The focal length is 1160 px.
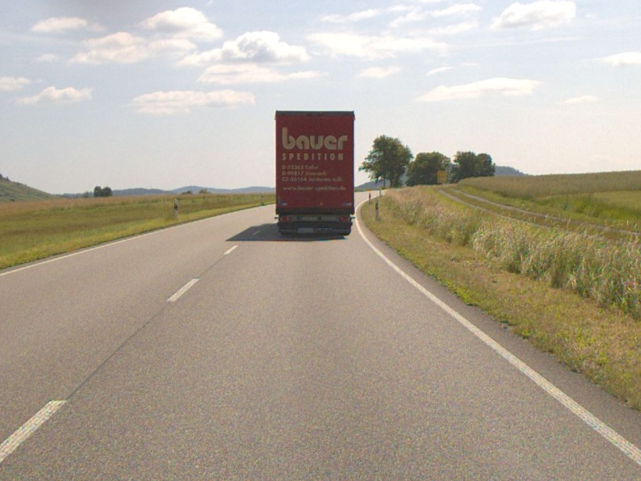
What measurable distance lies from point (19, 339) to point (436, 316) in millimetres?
5203

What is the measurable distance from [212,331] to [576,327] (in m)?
3.97

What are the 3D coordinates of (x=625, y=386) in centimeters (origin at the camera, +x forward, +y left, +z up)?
(934, -243, -110)

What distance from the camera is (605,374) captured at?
9944mm

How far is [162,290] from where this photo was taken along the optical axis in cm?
1798

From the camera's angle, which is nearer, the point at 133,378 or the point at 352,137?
the point at 133,378

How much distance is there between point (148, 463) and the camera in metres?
6.55

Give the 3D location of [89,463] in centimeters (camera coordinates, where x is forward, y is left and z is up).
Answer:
(655, 129, -119)

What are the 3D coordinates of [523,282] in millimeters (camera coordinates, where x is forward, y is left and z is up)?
(19379, -3363, -656)

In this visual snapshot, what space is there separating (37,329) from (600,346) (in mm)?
6057

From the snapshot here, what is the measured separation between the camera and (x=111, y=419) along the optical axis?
7855 millimetres

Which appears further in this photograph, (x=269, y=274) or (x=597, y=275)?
(x=269, y=274)

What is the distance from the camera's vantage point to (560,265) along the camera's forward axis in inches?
785

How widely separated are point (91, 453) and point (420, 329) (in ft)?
22.4

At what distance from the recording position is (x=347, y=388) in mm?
9107

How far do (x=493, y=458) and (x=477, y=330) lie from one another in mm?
6339

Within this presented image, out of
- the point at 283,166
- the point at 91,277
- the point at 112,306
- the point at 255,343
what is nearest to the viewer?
the point at 255,343

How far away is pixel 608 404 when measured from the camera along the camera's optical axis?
8.64m

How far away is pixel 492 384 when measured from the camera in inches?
374

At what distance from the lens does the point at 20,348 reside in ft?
37.1

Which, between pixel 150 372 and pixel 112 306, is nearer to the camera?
pixel 150 372

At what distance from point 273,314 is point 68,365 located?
4.67 metres

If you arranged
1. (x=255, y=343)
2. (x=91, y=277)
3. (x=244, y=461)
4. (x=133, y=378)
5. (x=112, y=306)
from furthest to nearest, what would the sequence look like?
(x=91, y=277)
(x=112, y=306)
(x=255, y=343)
(x=133, y=378)
(x=244, y=461)
